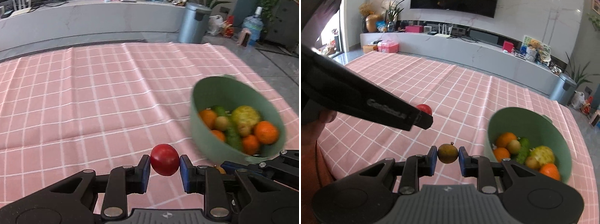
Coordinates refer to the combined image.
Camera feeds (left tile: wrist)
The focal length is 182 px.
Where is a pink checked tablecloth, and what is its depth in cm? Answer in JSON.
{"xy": [69, 105], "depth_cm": 32.9}
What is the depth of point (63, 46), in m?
1.251
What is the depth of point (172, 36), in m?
1.728
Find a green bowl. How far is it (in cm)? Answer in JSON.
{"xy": [217, 90], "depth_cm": 37.3}
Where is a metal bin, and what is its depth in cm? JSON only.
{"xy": [195, 22], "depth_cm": 145.9}
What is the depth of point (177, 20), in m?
1.699
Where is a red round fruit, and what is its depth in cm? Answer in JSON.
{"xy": [165, 159], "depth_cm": 14.9}
